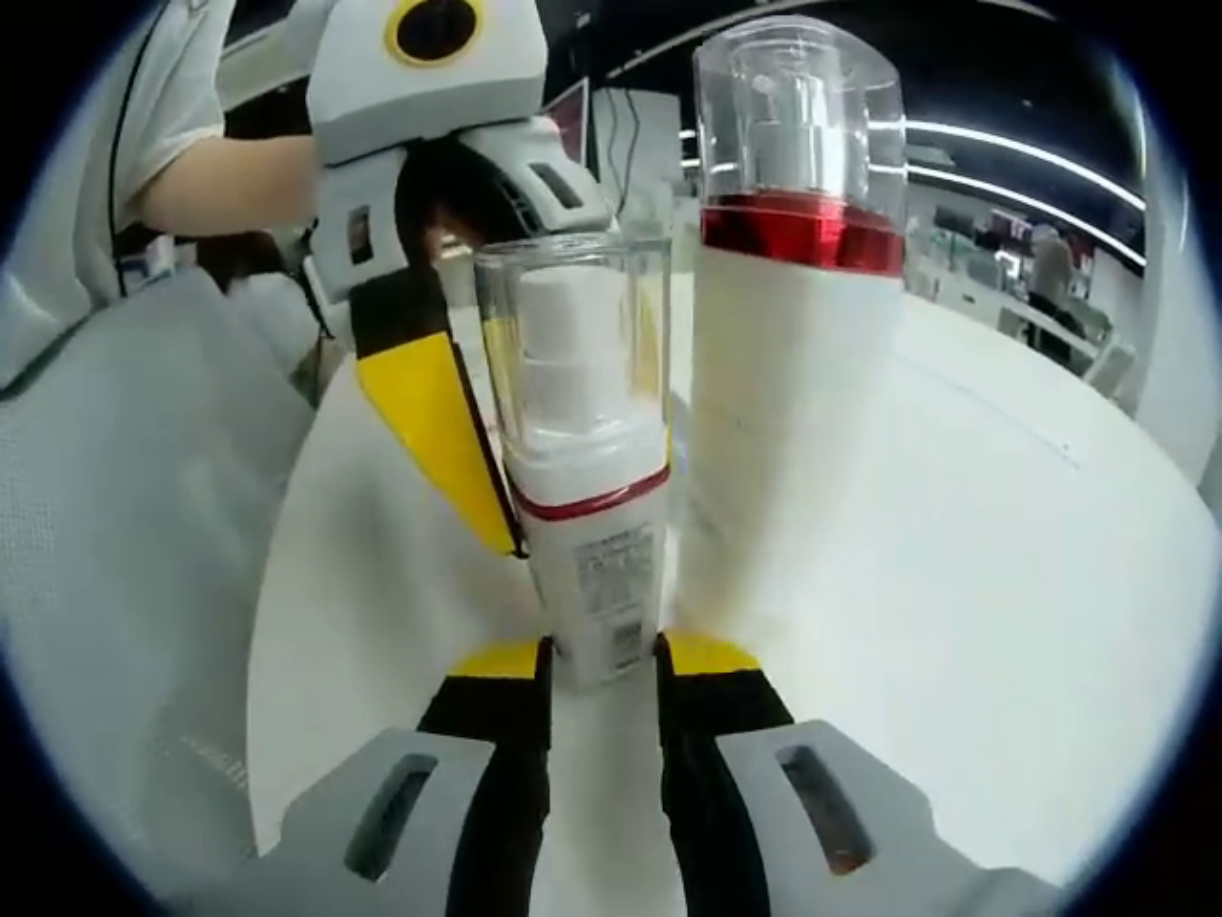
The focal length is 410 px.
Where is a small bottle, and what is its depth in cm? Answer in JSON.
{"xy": [575, 306], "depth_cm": 5.9}
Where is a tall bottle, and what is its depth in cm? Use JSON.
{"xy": [757, 495], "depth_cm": 8.4}
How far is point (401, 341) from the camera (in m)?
0.07
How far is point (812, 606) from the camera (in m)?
0.13
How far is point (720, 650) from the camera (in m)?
0.09
